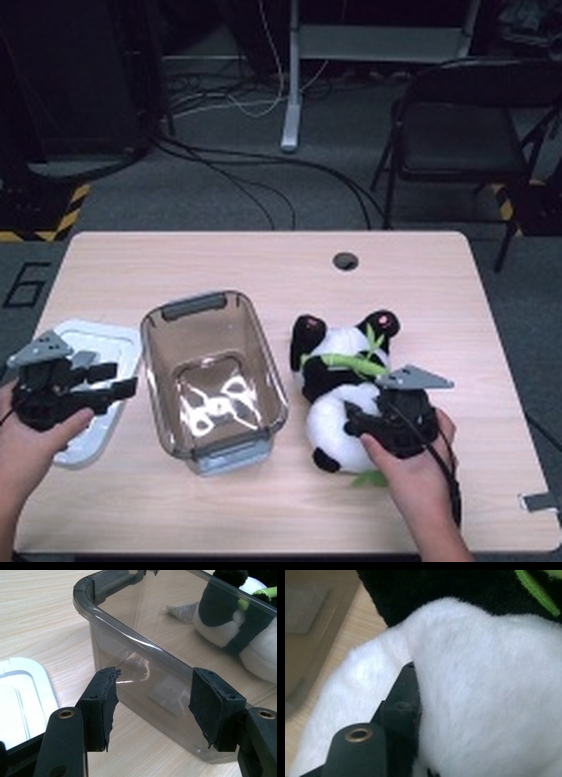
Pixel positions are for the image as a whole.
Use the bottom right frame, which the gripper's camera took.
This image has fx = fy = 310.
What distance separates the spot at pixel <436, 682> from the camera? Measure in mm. 80
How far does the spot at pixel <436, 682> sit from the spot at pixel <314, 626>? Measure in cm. 19.1
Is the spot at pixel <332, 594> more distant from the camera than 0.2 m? yes
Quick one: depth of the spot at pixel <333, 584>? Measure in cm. 26.5
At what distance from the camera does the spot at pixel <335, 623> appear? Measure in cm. 24.3
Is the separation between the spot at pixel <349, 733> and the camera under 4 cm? no
